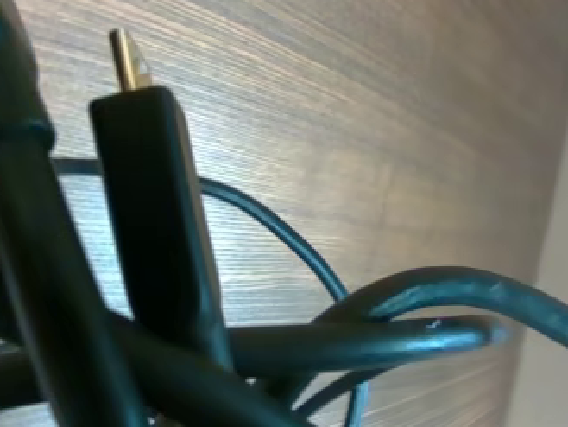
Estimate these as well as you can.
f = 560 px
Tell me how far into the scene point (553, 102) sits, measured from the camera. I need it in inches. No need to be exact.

about 30 in

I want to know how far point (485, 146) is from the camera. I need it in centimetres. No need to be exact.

about 61 cm

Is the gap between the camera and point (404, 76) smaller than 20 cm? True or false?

false

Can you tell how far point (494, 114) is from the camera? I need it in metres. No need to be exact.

about 0.61 m

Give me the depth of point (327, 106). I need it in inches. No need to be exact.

about 15 in

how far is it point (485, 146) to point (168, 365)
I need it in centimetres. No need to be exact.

about 59 cm

